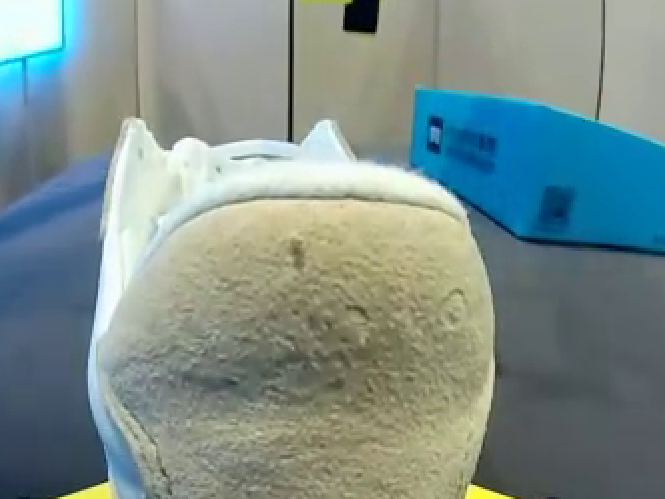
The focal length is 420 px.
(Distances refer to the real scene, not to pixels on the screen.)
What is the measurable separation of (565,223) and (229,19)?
1.624 m

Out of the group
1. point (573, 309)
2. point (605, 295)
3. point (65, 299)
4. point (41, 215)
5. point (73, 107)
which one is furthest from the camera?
point (73, 107)

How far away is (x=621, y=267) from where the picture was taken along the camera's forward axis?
380mm

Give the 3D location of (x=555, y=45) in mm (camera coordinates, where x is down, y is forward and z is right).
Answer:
(-986, 1594, 1033)

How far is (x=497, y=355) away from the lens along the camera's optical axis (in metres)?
0.220

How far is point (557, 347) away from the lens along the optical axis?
231 millimetres

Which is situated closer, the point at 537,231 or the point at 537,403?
the point at 537,403

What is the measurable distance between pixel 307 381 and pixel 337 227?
2.0 cm

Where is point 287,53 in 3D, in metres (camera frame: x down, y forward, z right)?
(-0.813, 1.595, -0.163)

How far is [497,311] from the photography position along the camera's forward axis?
268mm

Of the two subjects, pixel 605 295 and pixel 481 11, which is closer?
pixel 605 295

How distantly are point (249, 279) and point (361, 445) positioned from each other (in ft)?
0.092

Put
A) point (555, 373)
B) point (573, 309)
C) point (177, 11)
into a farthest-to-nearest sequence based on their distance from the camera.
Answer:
point (177, 11) → point (573, 309) → point (555, 373)

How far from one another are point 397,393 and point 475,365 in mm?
14

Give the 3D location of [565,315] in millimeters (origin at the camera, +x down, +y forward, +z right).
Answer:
(40, 270, 170)

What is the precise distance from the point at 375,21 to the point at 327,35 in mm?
1556

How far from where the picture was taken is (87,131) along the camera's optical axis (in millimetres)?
1751

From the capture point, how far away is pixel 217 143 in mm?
1790

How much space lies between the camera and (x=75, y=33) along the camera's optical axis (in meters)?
1.543

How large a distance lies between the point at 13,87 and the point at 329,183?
2226 millimetres

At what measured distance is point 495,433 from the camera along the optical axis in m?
0.164

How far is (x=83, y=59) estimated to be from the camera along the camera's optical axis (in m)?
1.605

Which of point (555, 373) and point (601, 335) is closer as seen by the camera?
point (555, 373)
